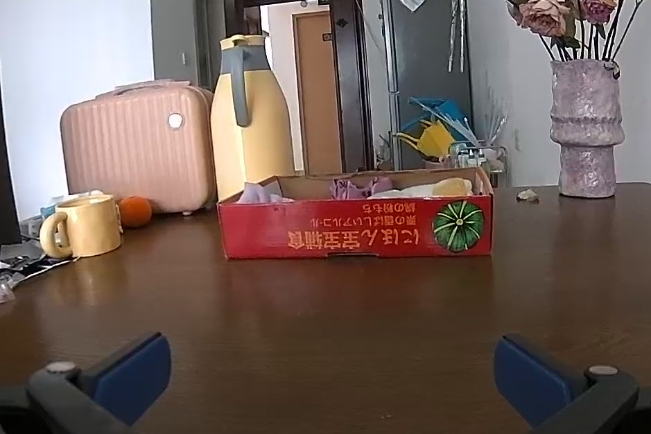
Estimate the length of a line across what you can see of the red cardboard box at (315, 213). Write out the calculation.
Real span: about 32.3 cm
Endpoints: (218, 215), (492, 212)
Span in pixels = sqrt((492 - 218)^2 + (215 - 212)^2) = 274 px
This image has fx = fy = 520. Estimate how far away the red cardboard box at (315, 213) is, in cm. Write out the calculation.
Depth = focal length * real span / span in pixels = 520 * 32.3 / 274 = 61.3 cm
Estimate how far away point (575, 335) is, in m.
0.357
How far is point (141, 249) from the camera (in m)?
0.711
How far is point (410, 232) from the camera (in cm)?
58.1
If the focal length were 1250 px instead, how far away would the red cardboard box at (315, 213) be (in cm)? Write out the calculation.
Depth = focal length * real span / span in pixels = 1250 * 32.3 / 274 = 147.4 cm
